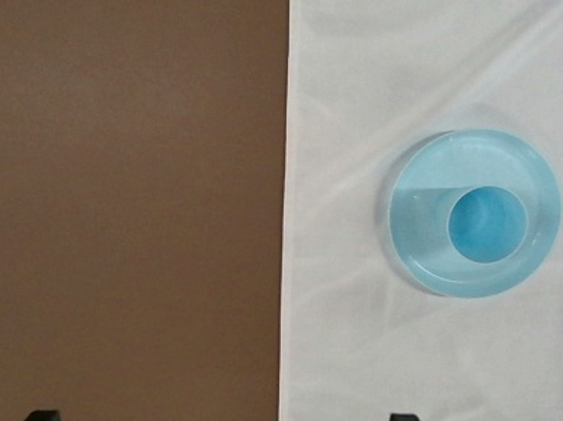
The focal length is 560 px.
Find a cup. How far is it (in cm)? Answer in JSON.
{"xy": [487, 225], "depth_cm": 60.0}
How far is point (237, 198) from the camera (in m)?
0.616
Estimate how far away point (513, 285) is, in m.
0.615
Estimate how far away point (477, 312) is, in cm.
62.8
